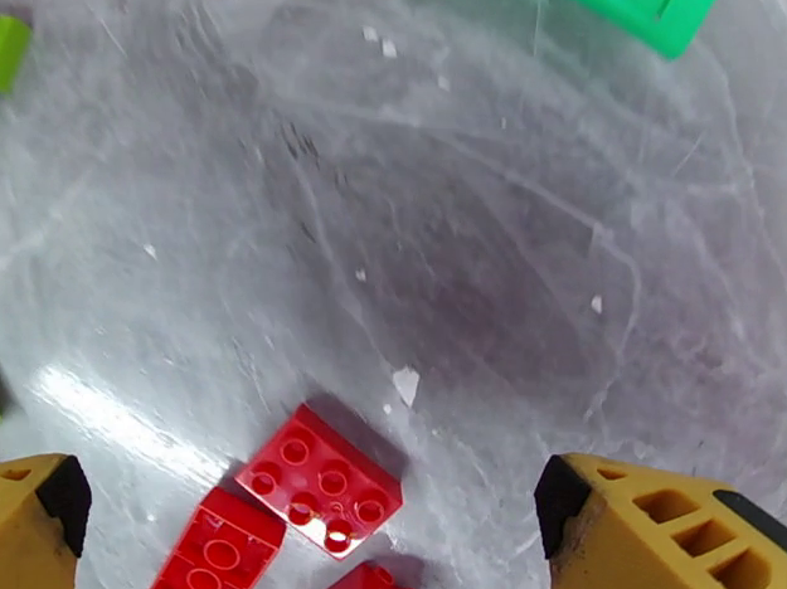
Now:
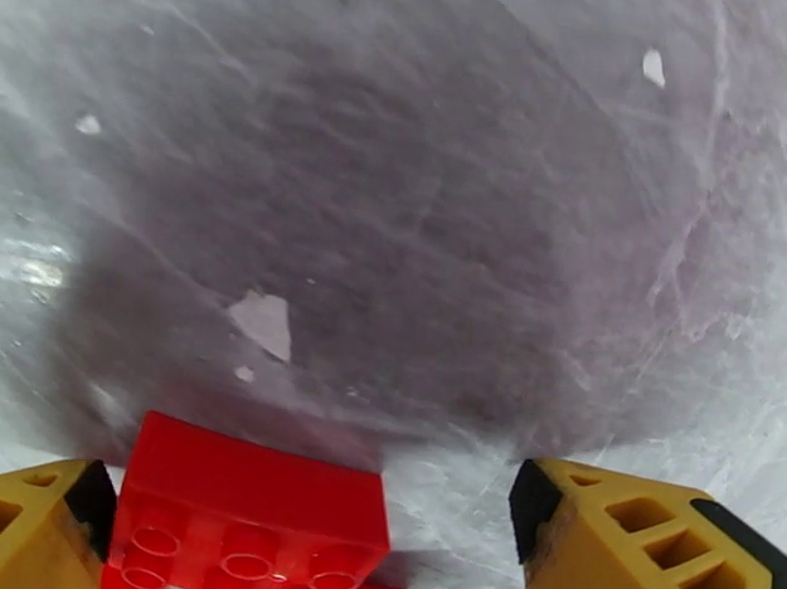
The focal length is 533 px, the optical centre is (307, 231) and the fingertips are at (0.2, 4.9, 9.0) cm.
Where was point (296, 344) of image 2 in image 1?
[417, 398]
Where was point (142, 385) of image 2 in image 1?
[333, 406]
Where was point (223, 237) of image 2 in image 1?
[403, 339]
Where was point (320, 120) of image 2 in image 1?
[455, 300]
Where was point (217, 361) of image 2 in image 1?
[377, 400]
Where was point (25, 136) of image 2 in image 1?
[328, 269]
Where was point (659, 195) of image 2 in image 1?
[593, 364]
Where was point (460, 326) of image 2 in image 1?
[491, 407]
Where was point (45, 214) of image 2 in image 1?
[322, 307]
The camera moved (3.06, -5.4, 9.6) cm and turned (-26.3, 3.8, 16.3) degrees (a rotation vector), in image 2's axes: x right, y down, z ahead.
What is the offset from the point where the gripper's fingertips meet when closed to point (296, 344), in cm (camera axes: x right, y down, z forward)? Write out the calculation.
Match in image 1: (417, 398)
Lens distortion: small
With the camera's turn undone = (417, 398) rotated by (26.3, -3.8, -16.3) degrees = (385, 119)
Parallax in y = 119 - 344 = -225 px
Pixels from centre = 119 - 231 = -112 px
Depth = (focal length * move down - pixels from centre * move ahead) / parallax = (533 * (-5.4) - (-112) * 9.6) / (-225) = (-2878.2 - (-1075.2)) / (-225) = -1803 / (-225) = 8.0 cm
Right of the camera = (x - centre x) * depth / focal length = (296 - 307) * 8.0 / 533 = -0.2 cm
Down from the camera = (y - centre y) * depth / focal length = (344 - 231) * 8.0 / 533 = 1.7 cm
Offset = (right, down, depth) - fingertips = (-0.2, 1.7, 8.0) - (0.2, 4.9, 9.0) = (-0.4, -3.2, -1.0) cm
Between the fingers? no
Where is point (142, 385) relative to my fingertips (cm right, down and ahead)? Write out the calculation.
Match in image 1: (333, 406)
Lens distortion: small
With the camera's turn undone = (333, 406) rotated by (26.3, -3.8, -16.3) degrees = (309, 149)
Parallax in y = 149 - 385 = -236 px
Pixels from centre = 149 - 231 = -82 px
Depth = (focal length * move down - pixels from centre * move ahead) / parallax = (533 * (-5.4) - (-82) * 9.6) / (-236) = (-2878.2 - (-787.2)) / (-236) = -2091 / (-236) = 8.9 cm
Right of the camera ≈ -2.9 cm
Down from the camera ≈ 2.8 cm
Offset = (right, down, depth) - fingertips = (-2.9, 2.8, 8.9) - (0.2, 4.9, 9.0) = (-3.1, -2.1, -0.1) cm
Between the fingers? no
